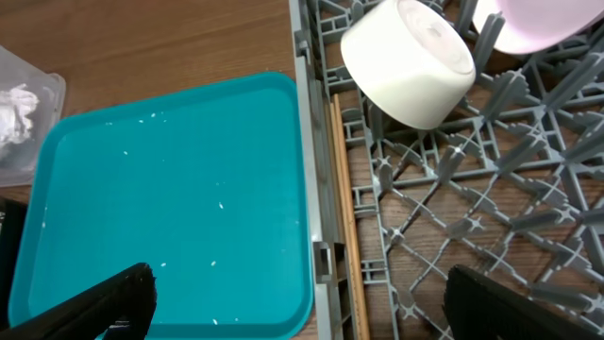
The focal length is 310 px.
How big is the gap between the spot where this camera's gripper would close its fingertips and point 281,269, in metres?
0.241

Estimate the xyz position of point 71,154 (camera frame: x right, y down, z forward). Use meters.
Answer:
(-0.344, -0.022, 0.458)

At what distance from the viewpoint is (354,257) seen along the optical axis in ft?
0.912

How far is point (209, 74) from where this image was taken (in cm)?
43.1

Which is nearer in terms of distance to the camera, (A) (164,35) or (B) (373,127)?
(B) (373,127)

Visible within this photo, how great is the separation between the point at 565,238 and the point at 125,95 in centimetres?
56.2

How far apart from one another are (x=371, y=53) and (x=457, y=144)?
0.133 metres

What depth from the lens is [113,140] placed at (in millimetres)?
442

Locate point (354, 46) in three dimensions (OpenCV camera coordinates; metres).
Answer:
(0.044, -0.097, 0.243)

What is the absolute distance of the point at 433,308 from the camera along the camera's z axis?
27.0 cm

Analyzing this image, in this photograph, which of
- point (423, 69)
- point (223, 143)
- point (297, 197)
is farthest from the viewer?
point (223, 143)

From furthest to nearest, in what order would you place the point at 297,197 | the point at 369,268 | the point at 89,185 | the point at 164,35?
the point at 164,35 > the point at 89,185 > the point at 297,197 > the point at 369,268

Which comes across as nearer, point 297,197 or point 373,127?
point 373,127

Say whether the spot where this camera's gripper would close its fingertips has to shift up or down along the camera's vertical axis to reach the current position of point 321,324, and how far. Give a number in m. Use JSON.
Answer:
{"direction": "down", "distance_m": 0.068}

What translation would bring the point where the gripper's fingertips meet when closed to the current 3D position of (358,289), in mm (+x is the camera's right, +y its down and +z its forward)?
(52, 72, 175)

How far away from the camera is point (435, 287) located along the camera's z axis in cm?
27.4

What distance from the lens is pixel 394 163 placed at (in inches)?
12.44

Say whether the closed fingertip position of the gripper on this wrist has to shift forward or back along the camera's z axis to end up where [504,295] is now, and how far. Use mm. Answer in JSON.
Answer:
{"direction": "back", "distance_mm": 23}

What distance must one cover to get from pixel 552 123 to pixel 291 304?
30.1 cm

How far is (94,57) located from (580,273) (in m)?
0.687

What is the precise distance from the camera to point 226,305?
330 millimetres

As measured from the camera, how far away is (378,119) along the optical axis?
0.286 m

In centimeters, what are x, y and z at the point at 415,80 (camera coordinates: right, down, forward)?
(8.5, -6.4, 22.3)

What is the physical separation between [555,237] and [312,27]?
12.58 inches

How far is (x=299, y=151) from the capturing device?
35.4cm

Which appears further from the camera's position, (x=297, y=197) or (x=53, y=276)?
(x=53, y=276)

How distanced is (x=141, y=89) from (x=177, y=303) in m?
0.313
